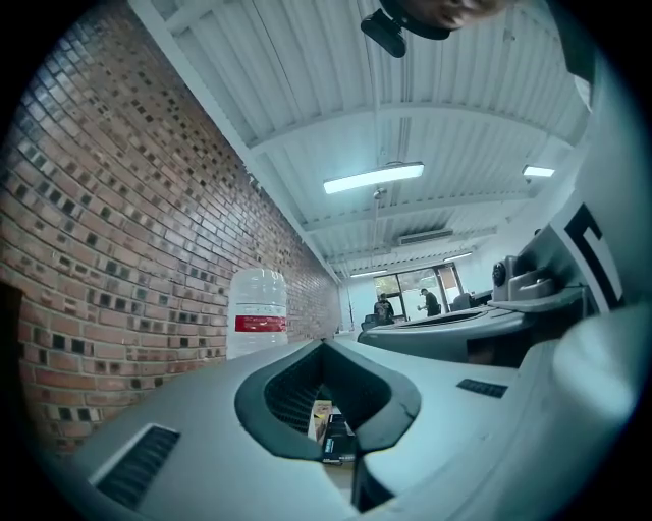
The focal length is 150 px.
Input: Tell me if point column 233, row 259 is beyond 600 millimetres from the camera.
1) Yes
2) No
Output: 1) Yes
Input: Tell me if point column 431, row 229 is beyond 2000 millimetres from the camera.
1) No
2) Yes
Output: 2) Yes
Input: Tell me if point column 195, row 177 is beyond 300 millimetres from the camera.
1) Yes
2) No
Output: 1) Yes
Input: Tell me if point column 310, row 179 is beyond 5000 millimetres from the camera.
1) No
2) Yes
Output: 1) No
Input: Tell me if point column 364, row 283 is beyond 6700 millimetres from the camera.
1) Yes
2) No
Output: 2) No
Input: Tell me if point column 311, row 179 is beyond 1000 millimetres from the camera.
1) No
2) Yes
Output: 2) Yes
